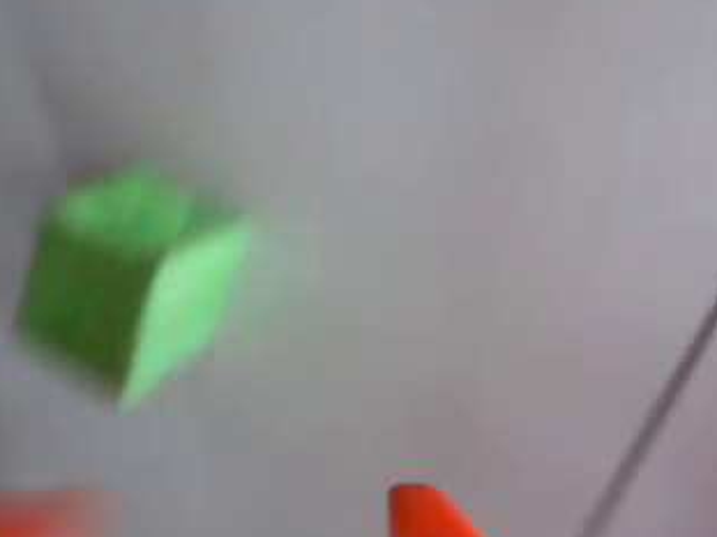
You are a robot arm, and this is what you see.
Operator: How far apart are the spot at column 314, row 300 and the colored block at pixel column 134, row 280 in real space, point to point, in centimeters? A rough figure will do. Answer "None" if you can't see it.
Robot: roughly 5 centimeters
